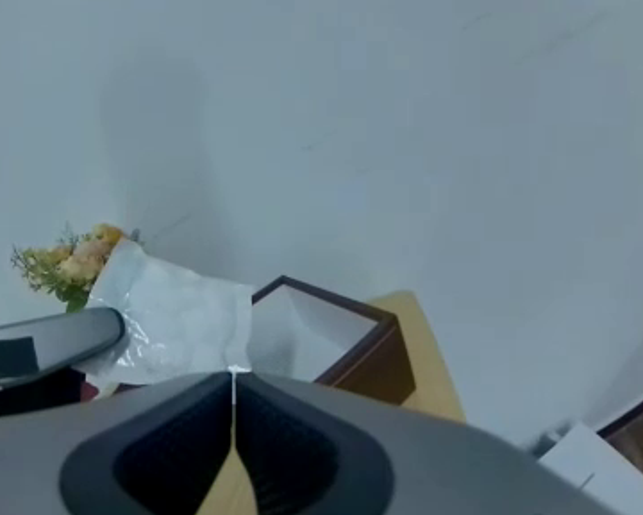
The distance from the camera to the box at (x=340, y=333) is 29.6 centimeters.
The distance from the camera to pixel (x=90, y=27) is 25.3 centimeters.
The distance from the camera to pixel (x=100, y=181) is 35.7 centimeters.
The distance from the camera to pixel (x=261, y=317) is 36.6 centimeters.
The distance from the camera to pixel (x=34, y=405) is 8.8 centimeters.
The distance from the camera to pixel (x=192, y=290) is 17.8 centimeters.
